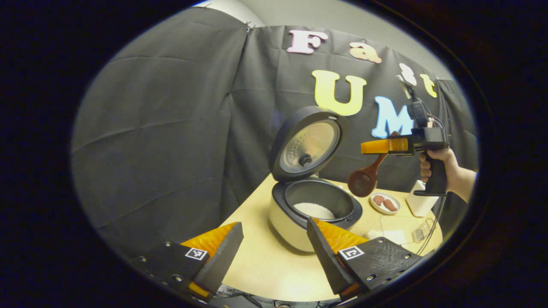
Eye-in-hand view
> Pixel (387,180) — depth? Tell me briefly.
445 millimetres from the camera.
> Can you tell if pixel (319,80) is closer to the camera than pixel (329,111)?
No
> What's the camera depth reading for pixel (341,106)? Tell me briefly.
That's 457 millimetres.
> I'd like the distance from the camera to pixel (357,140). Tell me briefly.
Roughly 476 millimetres from the viewpoint.
